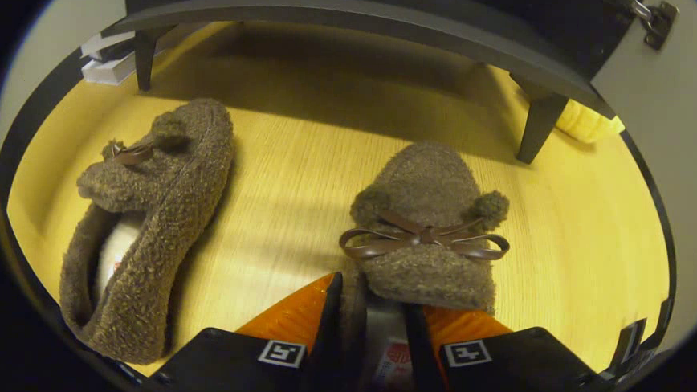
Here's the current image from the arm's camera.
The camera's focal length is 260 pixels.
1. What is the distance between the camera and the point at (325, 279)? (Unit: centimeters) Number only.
14.0
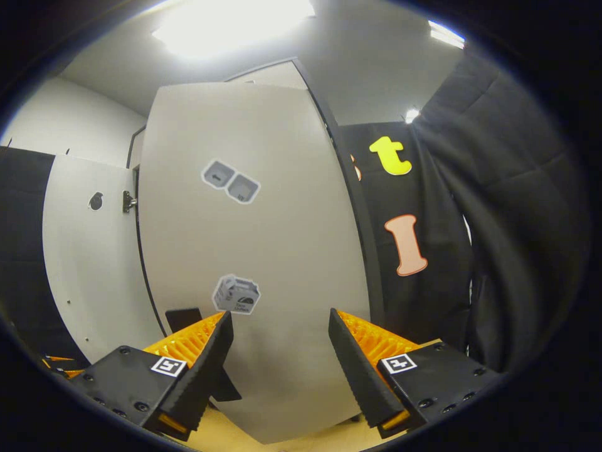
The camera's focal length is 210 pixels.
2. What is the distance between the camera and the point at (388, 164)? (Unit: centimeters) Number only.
97.7
